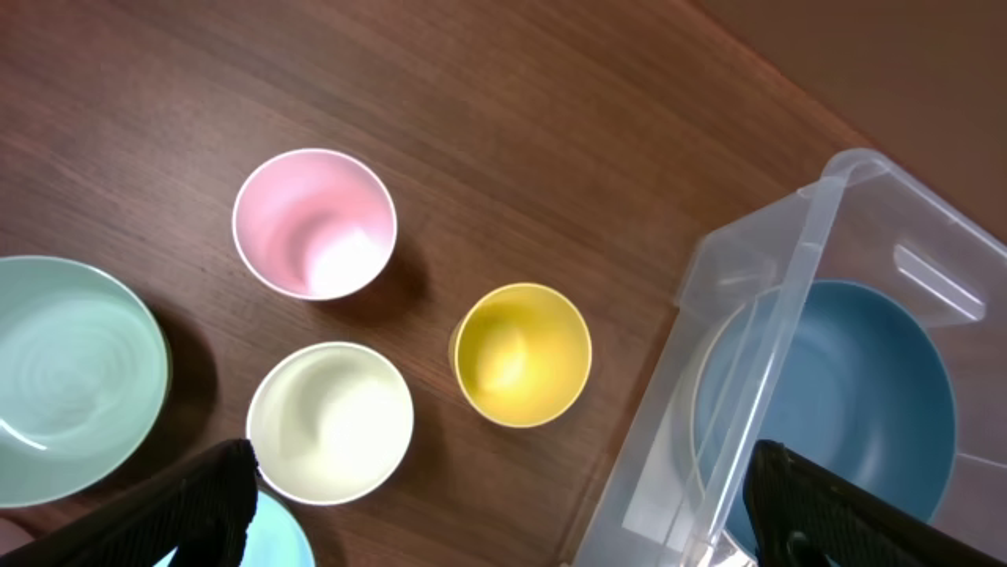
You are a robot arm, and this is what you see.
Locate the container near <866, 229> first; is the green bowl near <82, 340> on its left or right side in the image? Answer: Left
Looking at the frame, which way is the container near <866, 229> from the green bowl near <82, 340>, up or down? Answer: Up
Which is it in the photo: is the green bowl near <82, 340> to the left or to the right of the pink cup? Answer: Left
